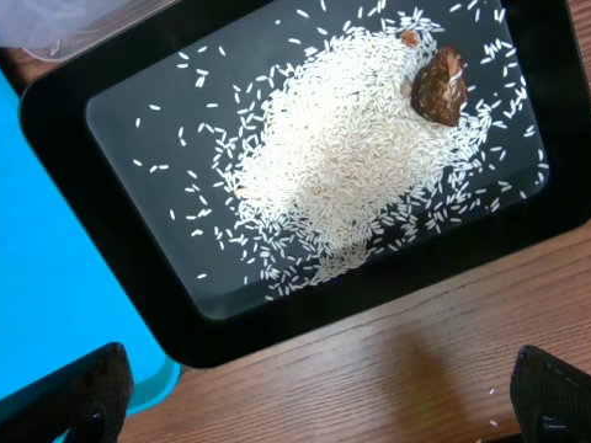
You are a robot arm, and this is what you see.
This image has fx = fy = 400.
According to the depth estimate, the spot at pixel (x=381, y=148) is 234 mm from the camera.
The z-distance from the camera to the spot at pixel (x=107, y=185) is 252 mm.
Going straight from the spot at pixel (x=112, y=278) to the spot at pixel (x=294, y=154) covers 152 mm.
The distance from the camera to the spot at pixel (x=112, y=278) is 280 mm.
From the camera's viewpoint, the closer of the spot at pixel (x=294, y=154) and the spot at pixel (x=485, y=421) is the spot at pixel (x=294, y=154).
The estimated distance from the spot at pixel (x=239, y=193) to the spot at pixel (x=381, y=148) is 91 mm.
